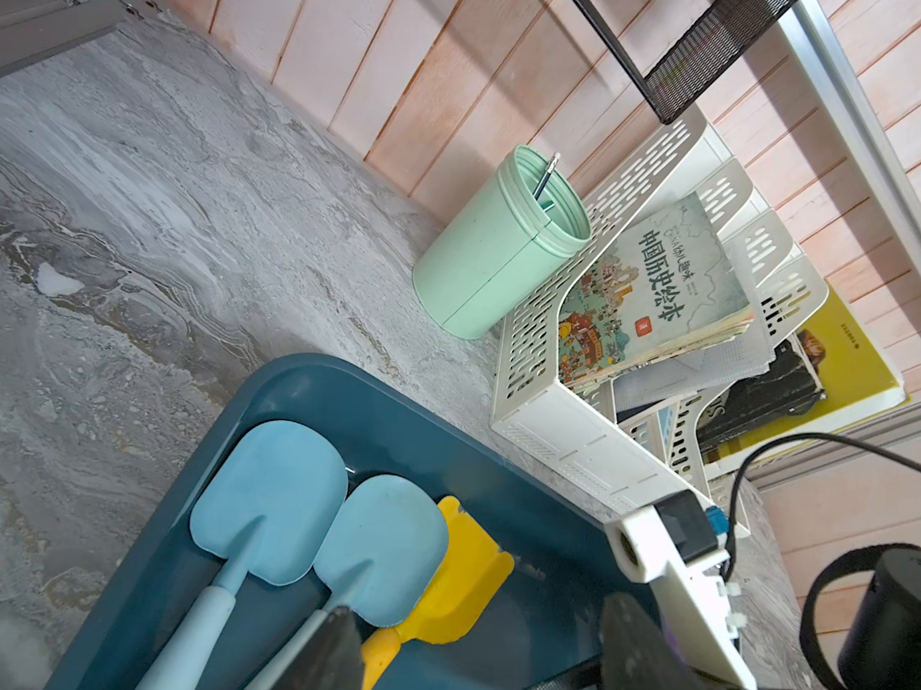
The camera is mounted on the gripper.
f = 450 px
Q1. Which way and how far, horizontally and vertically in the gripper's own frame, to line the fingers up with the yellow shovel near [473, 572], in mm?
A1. 6 millimetres left / 178 millimetres down

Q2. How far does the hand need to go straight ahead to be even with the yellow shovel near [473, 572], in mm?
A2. 158 millimetres

